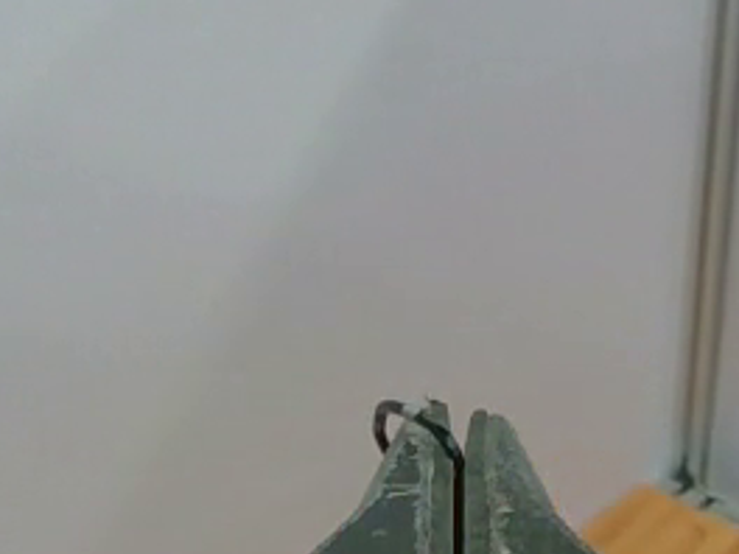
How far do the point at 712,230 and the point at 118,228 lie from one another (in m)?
0.630

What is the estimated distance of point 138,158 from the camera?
2.195 ft

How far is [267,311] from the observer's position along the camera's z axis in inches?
30.24

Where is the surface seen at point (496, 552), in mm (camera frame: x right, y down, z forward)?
(10, 22, 96)

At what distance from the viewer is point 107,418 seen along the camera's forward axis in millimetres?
704

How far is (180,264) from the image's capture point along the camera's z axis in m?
0.709

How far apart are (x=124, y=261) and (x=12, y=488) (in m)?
0.137

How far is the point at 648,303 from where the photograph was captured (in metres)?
1.096

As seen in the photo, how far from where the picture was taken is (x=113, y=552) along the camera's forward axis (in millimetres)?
738

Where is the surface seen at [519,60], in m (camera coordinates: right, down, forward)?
(0.109, -0.155, 0.866)

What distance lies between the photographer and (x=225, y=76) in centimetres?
69.1

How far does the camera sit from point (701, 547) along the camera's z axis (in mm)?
1098

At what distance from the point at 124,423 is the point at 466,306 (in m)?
0.296

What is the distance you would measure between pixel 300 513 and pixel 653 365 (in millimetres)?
443

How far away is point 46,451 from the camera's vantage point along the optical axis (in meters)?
0.682

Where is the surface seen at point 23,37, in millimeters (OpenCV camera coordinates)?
(-166, -116, 603)

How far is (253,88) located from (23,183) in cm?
14.9

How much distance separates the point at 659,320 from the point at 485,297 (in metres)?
0.275
